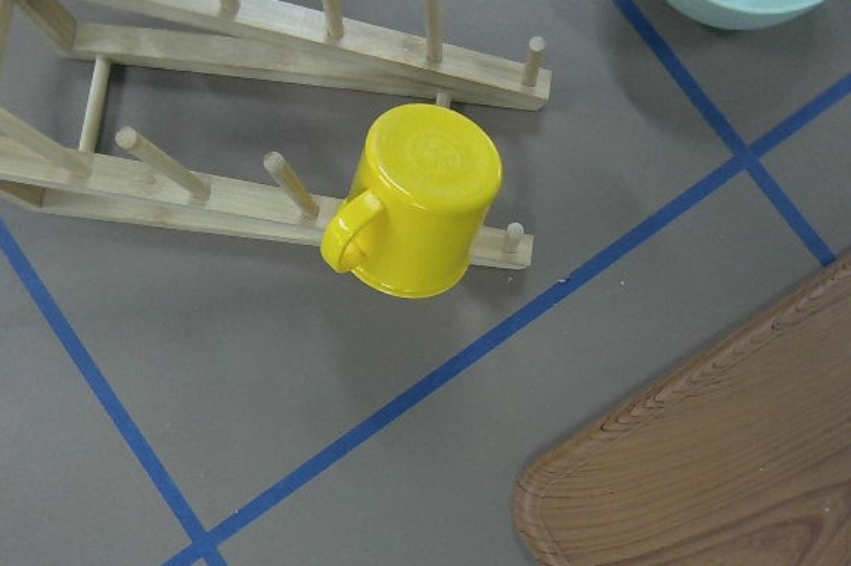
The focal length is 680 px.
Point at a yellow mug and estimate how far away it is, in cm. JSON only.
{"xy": [413, 198], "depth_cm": 30.1}
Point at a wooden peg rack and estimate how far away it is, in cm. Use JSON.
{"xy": [177, 198], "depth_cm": 35.2}
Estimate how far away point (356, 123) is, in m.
0.423
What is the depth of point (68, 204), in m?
0.408
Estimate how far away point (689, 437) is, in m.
0.392
